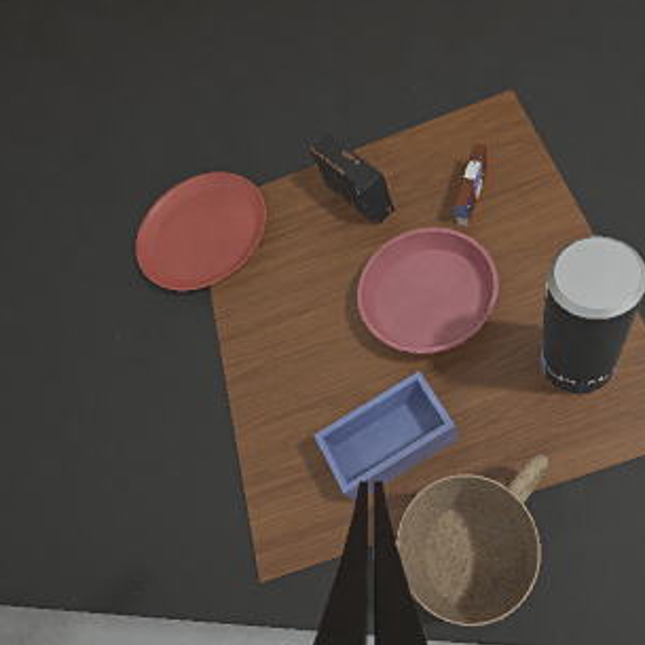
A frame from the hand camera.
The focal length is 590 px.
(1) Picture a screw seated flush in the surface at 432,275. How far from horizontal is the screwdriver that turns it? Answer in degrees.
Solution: 90°
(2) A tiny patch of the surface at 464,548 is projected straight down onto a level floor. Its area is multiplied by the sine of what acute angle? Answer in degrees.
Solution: 90°
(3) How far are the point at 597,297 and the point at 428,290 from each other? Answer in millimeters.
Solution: 189 millimetres
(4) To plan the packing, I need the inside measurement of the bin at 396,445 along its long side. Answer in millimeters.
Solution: 81 millimetres
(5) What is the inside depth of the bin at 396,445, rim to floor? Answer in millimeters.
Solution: 30 millimetres
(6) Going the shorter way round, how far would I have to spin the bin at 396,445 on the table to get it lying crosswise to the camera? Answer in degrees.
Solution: 26°
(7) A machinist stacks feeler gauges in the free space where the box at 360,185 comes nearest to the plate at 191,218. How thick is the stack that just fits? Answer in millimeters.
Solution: 61 millimetres
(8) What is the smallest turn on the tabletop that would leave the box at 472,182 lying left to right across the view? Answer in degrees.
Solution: 69°
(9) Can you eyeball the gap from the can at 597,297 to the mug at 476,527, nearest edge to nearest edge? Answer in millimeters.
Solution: 59 millimetres
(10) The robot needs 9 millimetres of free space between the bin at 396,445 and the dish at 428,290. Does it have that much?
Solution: yep
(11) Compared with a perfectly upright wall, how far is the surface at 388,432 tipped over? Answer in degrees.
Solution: 89°
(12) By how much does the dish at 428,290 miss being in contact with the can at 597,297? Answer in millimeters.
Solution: 44 millimetres
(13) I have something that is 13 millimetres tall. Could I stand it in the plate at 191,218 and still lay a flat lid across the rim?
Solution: nope
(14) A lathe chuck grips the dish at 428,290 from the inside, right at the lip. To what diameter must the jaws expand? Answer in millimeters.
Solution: 106 millimetres
